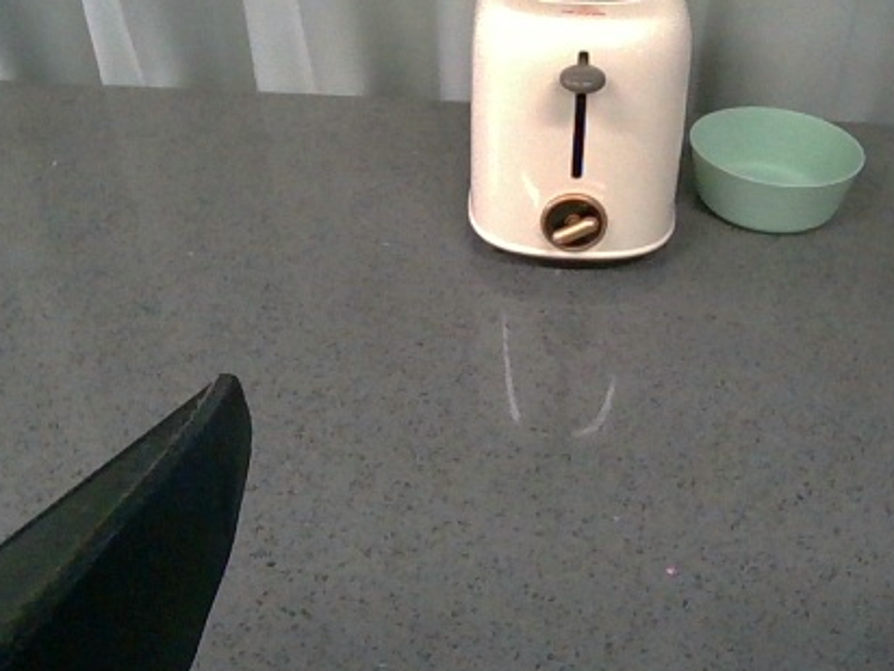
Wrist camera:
| the cream toaster offset from the jaw tips along pointing direction | 36 cm |
